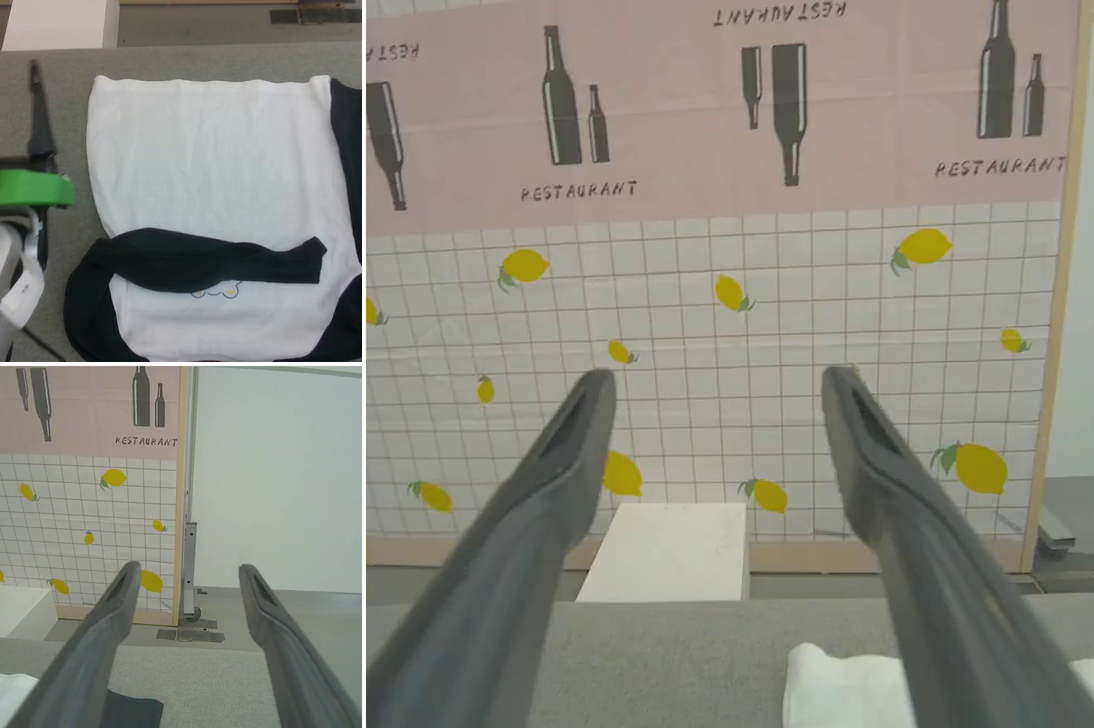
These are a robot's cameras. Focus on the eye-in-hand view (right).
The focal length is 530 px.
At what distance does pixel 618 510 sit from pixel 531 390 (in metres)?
0.26

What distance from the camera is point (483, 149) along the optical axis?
2.492 ft

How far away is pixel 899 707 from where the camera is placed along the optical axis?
0.996 ft

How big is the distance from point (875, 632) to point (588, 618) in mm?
204

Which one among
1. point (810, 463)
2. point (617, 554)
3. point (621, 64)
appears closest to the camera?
point (621, 64)

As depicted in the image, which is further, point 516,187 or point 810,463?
point 810,463

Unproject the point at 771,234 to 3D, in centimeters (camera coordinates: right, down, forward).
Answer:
(5.9, -19.4, 78.9)

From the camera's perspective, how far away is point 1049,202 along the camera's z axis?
764 mm

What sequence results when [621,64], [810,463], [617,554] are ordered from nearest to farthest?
1. [621,64]
2. [617,554]
3. [810,463]

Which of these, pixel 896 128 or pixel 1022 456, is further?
pixel 1022 456

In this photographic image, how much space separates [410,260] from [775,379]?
24.14 inches

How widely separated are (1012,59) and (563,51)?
0.61 meters

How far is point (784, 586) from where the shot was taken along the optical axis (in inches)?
37.35

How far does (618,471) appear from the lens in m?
0.92

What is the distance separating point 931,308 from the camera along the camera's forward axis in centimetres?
81.4

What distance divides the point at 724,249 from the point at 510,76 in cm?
39.4

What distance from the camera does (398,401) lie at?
0.90 meters

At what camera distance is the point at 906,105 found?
2.401 ft

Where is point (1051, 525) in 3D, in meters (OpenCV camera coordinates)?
(0.554, 0.280, 0.948)

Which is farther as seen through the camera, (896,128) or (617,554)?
(617,554)

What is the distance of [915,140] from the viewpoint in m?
0.74

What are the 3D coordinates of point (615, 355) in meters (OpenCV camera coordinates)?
(-0.187, -0.016, 0.853)

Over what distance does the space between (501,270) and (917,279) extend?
637mm
